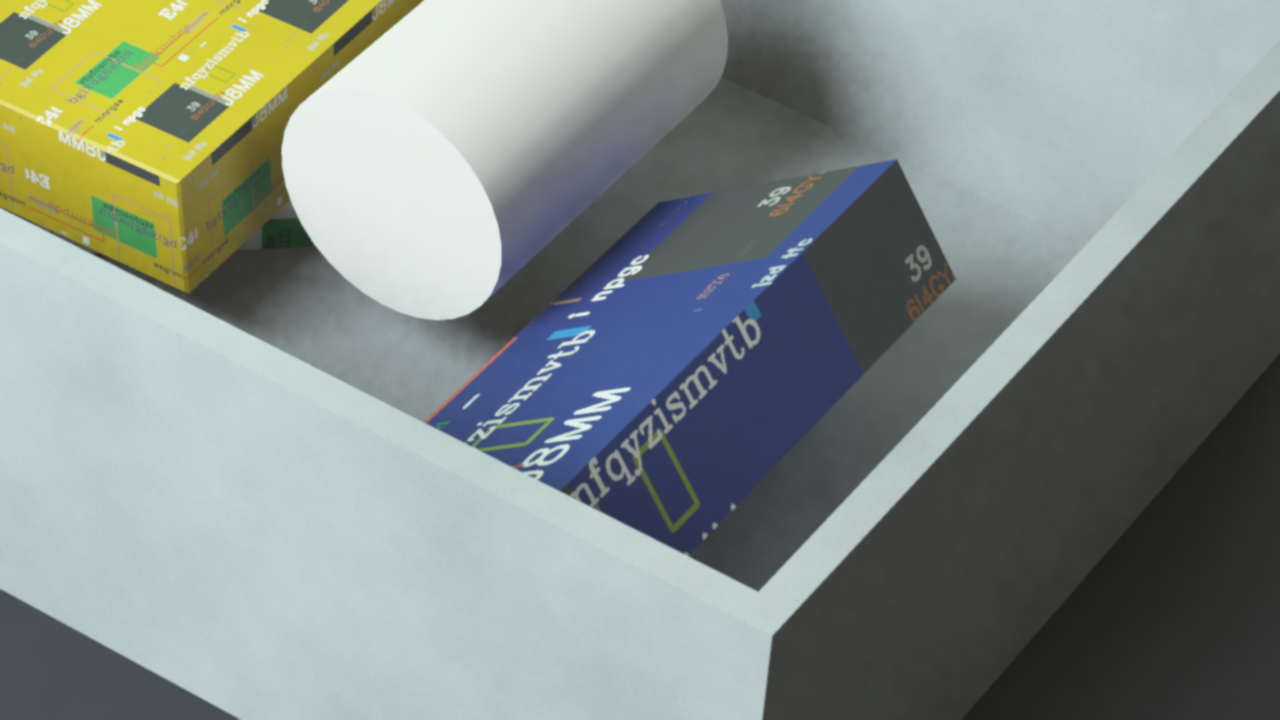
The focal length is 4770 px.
range the box seen at 706,346 to the point at 280,633:
0.13 metres
distance from the mug seen at 488,136 to the point at 341,97:
0.04 metres
camera range to the point at 280,633:
1.17 metres
sensor-to-box seen at 706,346 distance:
1.19 metres
range the point at 431,256 to the point at 930,119:
0.18 metres
